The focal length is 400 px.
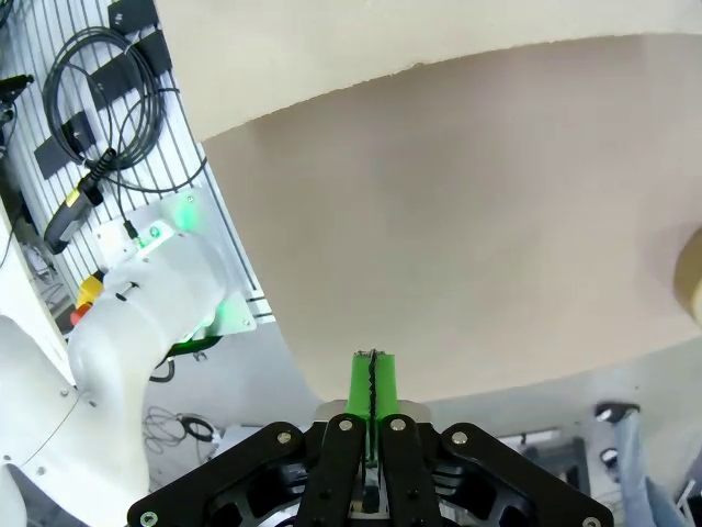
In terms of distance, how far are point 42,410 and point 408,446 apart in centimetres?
35.1

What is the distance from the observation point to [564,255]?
1.130ft

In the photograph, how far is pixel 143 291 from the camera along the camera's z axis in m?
0.43

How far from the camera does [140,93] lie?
0.46m

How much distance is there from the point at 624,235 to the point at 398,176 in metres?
0.23

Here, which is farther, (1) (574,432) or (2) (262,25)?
(1) (574,432)

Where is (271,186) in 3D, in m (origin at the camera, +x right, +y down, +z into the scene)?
(-0.074, -0.080, 0.358)

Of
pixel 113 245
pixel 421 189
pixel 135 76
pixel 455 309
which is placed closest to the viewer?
pixel 421 189

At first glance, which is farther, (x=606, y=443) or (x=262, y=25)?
(x=606, y=443)

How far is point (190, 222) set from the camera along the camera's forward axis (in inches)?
21.54

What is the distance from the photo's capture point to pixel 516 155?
31.2 cm

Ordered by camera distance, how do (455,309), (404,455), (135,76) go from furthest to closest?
1. (135,76)
2. (455,309)
3. (404,455)

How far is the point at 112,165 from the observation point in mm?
510

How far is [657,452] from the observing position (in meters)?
1.67

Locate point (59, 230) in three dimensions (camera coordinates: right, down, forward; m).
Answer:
(-0.501, -0.073, 0.550)

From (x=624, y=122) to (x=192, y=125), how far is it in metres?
0.35

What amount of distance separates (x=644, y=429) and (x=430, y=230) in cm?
210.9

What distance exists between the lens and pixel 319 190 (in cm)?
35.3

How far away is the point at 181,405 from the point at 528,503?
6.880 feet

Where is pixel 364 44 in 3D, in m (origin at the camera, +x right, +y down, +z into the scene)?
(0.007, -0.117, 0.181)

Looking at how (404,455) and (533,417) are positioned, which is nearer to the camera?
(404,455)

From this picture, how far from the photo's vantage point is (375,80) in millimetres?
302

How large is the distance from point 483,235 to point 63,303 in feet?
3.38
